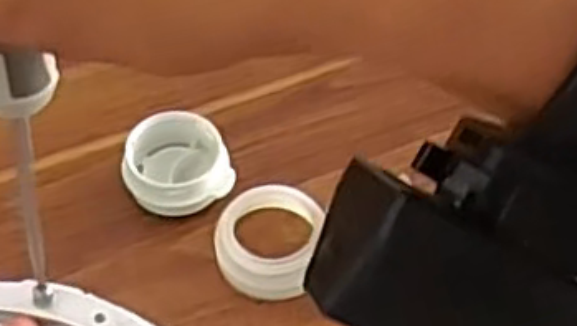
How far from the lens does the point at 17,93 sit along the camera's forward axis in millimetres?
259

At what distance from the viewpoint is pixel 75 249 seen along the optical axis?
38.7 centimetres

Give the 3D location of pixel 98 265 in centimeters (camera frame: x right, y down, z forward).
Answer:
(-7.3, 4.0, 38.3)

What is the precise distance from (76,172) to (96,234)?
33 millimetres

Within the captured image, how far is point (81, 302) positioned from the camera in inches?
13.99

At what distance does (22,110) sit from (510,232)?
0.142m

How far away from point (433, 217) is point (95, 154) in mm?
265

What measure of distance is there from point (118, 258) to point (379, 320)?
0.218 metres

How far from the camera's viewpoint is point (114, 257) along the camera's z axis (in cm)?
38.6

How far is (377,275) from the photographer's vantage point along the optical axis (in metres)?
0.180

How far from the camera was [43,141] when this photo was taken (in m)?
0.420

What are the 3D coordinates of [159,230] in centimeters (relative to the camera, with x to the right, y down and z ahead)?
(-5.2, 2.7, 39.6)

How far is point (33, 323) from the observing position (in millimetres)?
348

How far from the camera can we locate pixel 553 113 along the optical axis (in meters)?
0.156

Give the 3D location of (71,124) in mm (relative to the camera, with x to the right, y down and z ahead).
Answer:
(-93, -16, 424)

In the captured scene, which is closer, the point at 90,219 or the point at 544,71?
the point at 544,71

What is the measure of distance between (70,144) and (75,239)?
0.160ft

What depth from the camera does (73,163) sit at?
0.415 m

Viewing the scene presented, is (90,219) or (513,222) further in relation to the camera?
(90,219)

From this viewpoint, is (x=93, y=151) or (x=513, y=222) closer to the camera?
(x=513, y=222)

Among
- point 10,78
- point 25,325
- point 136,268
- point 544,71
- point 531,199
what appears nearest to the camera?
point 544,71

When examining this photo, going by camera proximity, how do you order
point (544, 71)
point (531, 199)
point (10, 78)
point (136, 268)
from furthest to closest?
point (136, 268) > point (10, 78) > point (531, 199) > point (544, 71)

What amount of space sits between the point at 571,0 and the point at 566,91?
15 millimetres
